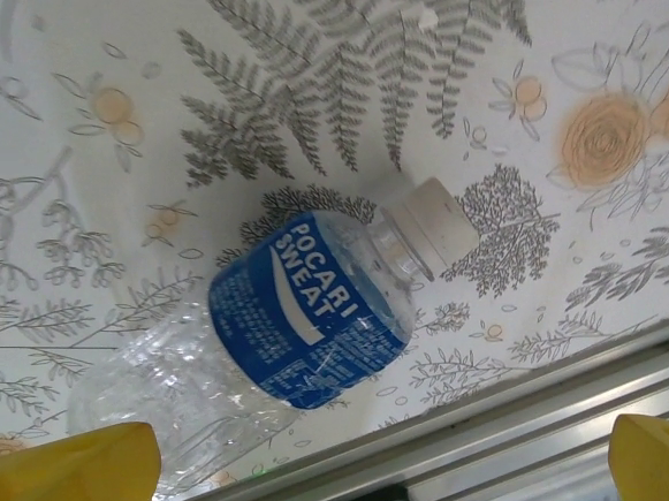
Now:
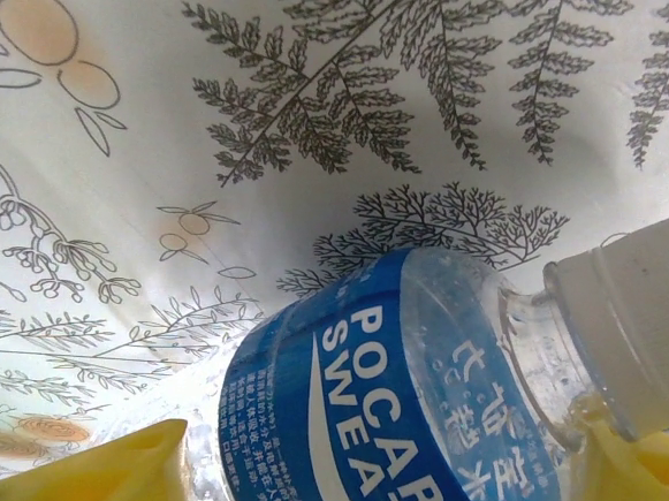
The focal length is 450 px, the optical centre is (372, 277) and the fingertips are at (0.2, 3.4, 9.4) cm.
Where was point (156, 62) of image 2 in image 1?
[164, 121]
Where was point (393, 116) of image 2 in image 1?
[277, 147]
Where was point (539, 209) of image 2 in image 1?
[359, 198]
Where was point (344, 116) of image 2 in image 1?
[254, 148]
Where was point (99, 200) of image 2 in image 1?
[114, 202]
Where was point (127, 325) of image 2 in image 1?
[106, 308]
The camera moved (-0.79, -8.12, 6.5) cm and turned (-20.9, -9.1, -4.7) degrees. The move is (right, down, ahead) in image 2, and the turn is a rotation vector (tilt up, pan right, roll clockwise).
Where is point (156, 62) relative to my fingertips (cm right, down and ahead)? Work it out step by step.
Match in image 1: (164, 121)
Lens distortion: small
With the camera's turn undone = (164, 121) rotated by (20.9, 9.1, 4.7) degrees = (232, -100)
Disparity in y = -100 - 62 = -162 px
Pixels from centre = -100 - 277 = -377 px
Depth = (focal length · move down - pixels from centre · move ahead) / disparity = (450 · (-8.12) - (-377) · 6.5) / (-162) = (-3654 - (-2450.5)) / (-162) = -1203.5 / (-162) = 7.4 cm
Right of the camera = (x - centre x) · depth / focal length = (156 - 372) · 7.4 / 450 = -3.6 cm
Down from the camera = (y - centre y) · depth / focal length = (62 - 277) · 7.4 / 450 = -3.5 cm
Offset = (right, down, depth) - fingertips = (-3.6, -3.5, 7.4) - (0.2, 3.4, 9.4) = (-3.8, -6.9, -2.0) cm
Would closing now pinch that exact spot? no
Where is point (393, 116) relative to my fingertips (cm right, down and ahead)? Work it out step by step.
Match in image 1: (277, 147)
Lens distortion: small
With the camera's turn undone = (277, 147) rotated by (20.9, 9.1, 4.7) degrees = (359, -63)
Disparity in y = -63 - 116 = -179 px
Pixels from centre = -63 - 277 = -340 px
Depth = (focal length · move down - pixels from centre · move ahead) / disparity = (450 · (-8.12) - (-340) · 6.5) / (-179) = (-3654 - (-2210)) / (-179) = -1444 / (-179) = 8.1 cm
Right of the camera = (x - centre x) · depth / focal length = (393 - 372) · 8.1 / 450 = 0.4 cm
Down from the camera = (y - centre y) · depth / focal length = (116 - 277) · 8.1 / 450 = -2.9 cm
Offset = (right, down, depth) - fingertips = (0.4, -2.9, 8.1) - (0.2, 3.4, 9.4) = (0.2, -6.3, -1.3) cm
Would closing now pinch that exact spot? no
